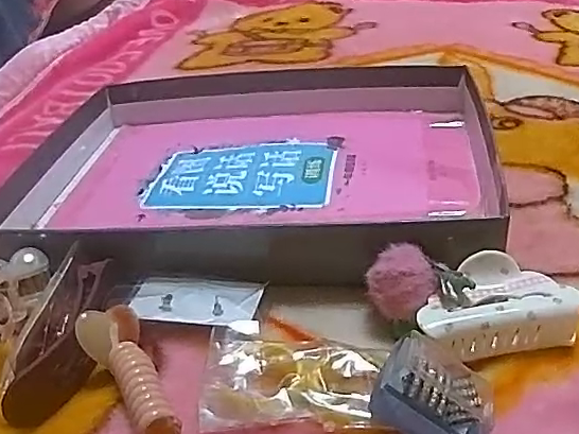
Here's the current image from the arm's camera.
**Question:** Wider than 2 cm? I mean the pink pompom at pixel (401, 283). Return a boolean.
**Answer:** true

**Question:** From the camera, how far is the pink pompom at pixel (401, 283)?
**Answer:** 28.7 cm

